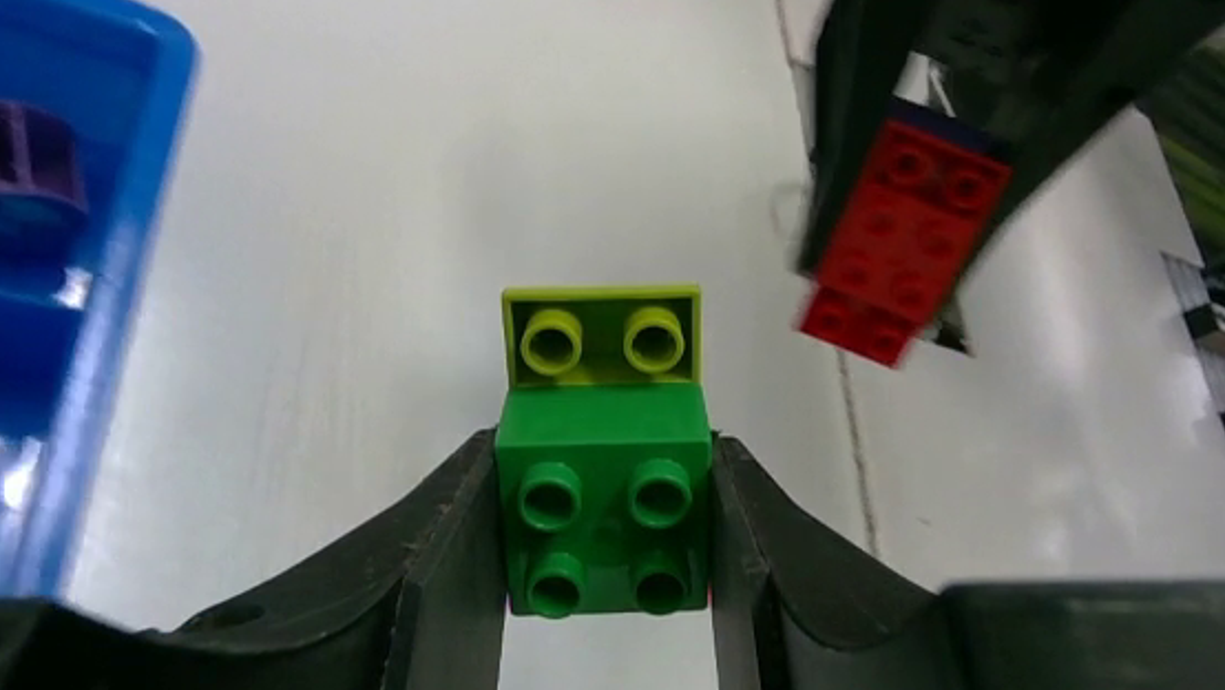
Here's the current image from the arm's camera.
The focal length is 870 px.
Prompt: From the viewpoint of someone looking back toward the camera, is the purple lego located at (x=9, y=193) left of the red studded plastic brick located at (x=923, y=197)?
(1) yes
(2) no
Response: 2

Prompt: Cropping away the half of the image without the part of the bright-blue compartmented plastic tray located at (x=29, y=335), which half would be kept, right or left?
(1) left
(2) right
Response: 1

Prompt: From the camera's spot, on which side of the red studded plastic brick located at (x=923, y=197) should I tell someone to look for the purple lego located at (x=9, y=193), left or right?
(1) right
(2) left
Response: 2

